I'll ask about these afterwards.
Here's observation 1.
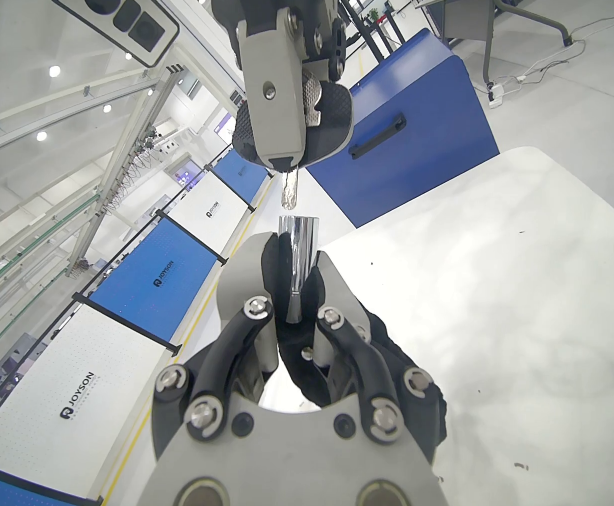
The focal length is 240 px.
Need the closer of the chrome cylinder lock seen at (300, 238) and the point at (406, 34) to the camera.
chrome cylinder lock seen at (300, 238)
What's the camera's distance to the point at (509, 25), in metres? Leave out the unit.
2.32
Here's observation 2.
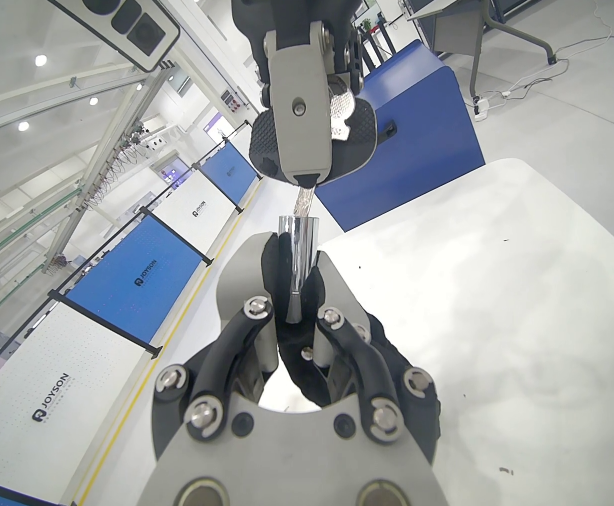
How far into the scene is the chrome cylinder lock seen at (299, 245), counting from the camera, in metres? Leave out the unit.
0.11
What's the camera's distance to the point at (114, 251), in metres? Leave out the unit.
2.73
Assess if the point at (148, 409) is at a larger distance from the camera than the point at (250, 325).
Yep
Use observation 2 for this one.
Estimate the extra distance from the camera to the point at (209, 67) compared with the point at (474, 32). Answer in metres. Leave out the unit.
2.97
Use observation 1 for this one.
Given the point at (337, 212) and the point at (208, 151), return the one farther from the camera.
point at (208, 151)
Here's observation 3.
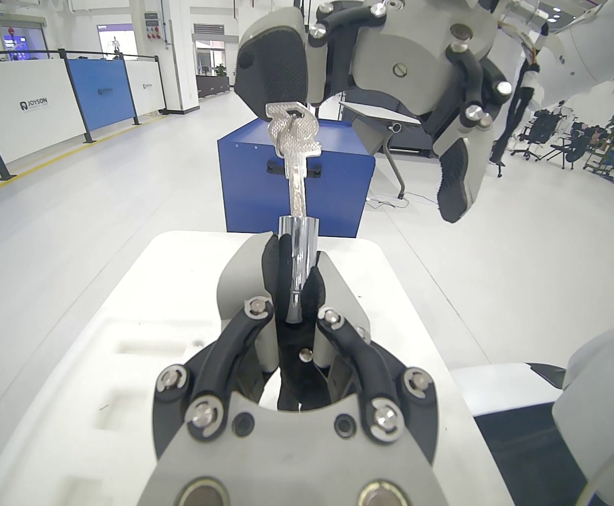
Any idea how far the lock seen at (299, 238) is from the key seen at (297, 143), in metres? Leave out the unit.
0.05
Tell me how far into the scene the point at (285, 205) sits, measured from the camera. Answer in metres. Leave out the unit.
0.68
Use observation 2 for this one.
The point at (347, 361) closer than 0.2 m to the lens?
Yep
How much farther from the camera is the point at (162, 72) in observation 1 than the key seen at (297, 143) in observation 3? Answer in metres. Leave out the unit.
4.39
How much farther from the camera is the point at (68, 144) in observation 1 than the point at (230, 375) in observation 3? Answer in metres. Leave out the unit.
3.72
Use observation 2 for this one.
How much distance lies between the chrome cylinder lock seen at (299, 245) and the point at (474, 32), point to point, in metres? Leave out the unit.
2.56
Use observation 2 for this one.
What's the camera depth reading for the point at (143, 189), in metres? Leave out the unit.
4.88
